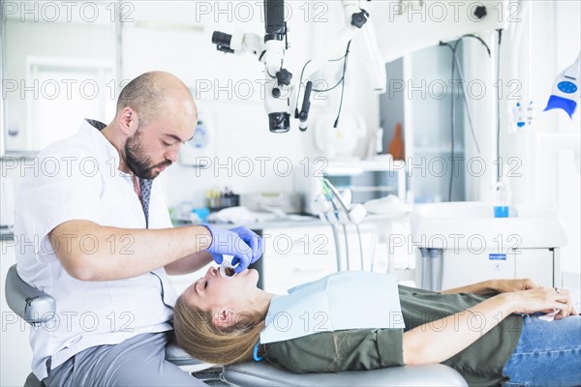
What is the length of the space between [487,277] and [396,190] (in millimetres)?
1288

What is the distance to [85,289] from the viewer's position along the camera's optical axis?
49.5 inches

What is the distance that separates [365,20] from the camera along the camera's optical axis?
144 centimetres

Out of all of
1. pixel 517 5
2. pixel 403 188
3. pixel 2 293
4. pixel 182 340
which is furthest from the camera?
pixel 403 188

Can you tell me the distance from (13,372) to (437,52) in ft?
9.15

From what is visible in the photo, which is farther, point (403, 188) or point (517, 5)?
point (403, 188)

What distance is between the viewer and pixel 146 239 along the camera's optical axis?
113cm

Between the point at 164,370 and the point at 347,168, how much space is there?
188 centimetres

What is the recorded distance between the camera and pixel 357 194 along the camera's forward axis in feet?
9.84

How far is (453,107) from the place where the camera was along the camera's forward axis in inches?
124

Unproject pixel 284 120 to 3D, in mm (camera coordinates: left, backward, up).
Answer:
(18, -1470, 205)

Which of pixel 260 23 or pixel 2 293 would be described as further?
pixel 260 23

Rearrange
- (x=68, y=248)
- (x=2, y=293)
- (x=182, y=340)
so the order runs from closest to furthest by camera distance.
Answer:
(x=68, y=248), (x=182, y=340), (x=2, y=293)

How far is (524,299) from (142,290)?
95 cm

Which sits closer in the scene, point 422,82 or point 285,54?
point 285,54

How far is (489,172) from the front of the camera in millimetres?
2066

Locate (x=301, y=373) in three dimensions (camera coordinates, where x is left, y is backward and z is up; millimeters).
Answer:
(-23, -1087, -374)

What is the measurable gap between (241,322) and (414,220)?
2.26ft

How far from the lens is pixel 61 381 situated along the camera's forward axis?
1.18 m

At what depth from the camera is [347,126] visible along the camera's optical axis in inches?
122

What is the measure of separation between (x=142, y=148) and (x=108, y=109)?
4.98ft

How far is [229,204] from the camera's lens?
297 cm

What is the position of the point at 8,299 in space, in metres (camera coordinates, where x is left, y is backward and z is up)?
(0.67, -1.25, -0.25)
